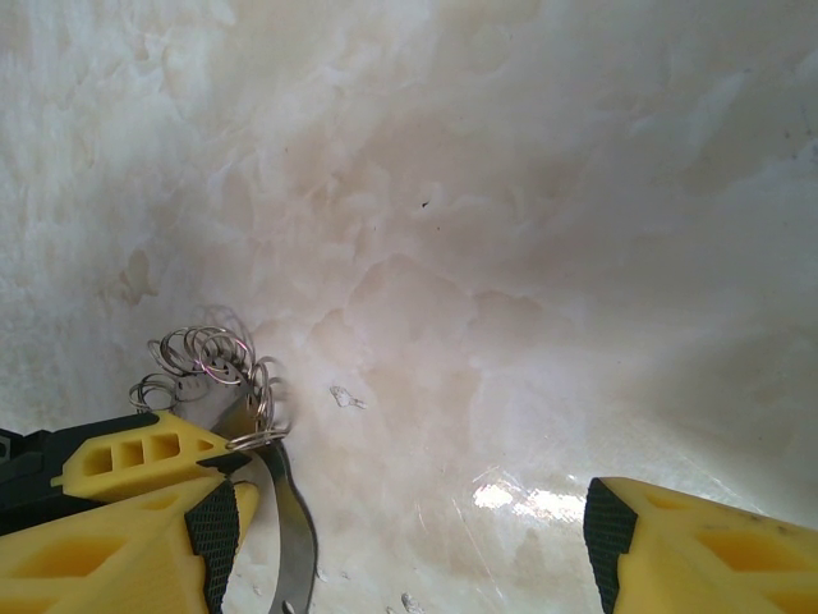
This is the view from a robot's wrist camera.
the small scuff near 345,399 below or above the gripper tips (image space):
above
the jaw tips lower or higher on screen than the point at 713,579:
higher
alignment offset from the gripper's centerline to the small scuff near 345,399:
left 2.2 centimetres / down 3.0 centimetres
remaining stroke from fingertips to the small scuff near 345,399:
7.4 centimetres
